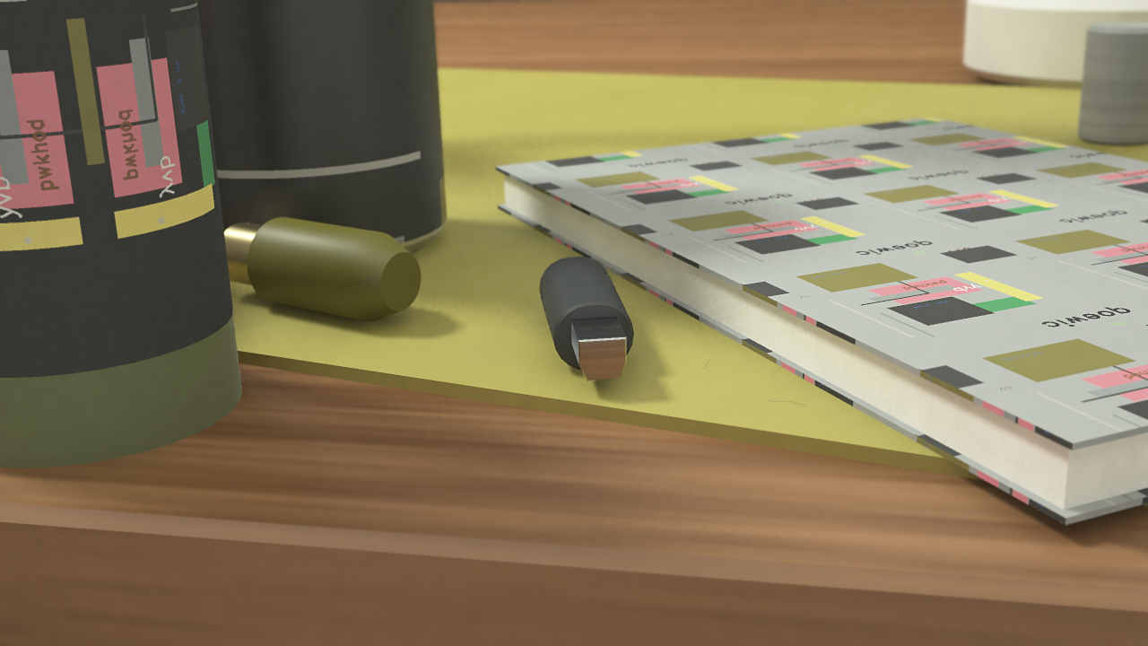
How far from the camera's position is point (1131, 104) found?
403mm

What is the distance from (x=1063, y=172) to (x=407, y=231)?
16.0cm

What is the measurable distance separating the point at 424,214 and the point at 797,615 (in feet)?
0.540

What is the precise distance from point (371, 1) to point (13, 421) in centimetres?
12.4

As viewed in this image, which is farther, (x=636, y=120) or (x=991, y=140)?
(x=636, y=120)

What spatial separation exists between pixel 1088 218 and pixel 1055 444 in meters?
0.121

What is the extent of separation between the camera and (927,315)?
0.714ft

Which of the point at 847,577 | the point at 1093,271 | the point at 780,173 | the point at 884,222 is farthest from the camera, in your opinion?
the point at 780,173

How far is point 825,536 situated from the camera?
174mm

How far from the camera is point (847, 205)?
0.965 ft

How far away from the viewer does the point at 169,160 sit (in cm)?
20.3

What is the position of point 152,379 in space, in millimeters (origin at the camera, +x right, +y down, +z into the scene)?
(-66, 9, 207)

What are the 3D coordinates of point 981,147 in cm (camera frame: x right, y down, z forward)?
(11.0, -4.7, 35.4)

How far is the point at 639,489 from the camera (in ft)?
0.623

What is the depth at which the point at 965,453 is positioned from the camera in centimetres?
18.9

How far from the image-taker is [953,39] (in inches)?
28.79

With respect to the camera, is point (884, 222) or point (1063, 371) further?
point (884, 222)
